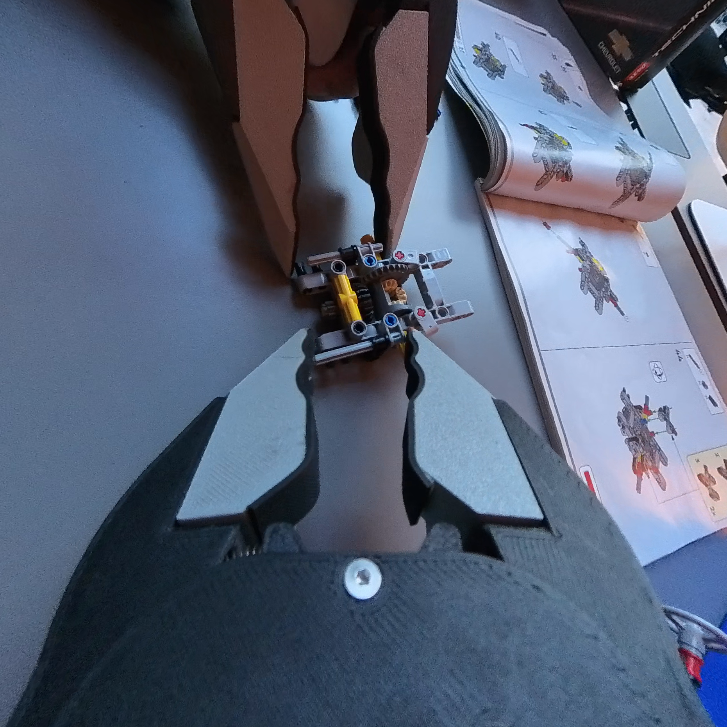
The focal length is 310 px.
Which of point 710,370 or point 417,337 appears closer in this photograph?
point 417,337

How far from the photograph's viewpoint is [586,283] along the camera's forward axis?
245 mm

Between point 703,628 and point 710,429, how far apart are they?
18.3 centimetres

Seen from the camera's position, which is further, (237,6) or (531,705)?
(237,6)

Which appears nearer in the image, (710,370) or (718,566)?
(718,566)

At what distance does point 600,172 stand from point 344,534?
30.8 centimetres

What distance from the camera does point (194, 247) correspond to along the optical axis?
0.497 ft

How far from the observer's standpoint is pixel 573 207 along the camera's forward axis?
0.886 feet

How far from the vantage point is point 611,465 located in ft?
0.653

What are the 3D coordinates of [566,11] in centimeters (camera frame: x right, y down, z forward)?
(25.9, -45.0, 40.4)

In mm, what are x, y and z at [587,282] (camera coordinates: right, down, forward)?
(173, -63, 246)

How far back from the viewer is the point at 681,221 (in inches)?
13.75

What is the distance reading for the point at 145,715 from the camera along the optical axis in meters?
0.037

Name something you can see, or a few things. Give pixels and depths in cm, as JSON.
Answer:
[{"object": "dark product box", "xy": [643, 28], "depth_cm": 35.4}]

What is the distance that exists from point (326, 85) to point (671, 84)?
62.9 cm

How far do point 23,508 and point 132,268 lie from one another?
0.098 metres

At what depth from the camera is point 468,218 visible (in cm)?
22.8

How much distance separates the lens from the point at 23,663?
95 millimetres
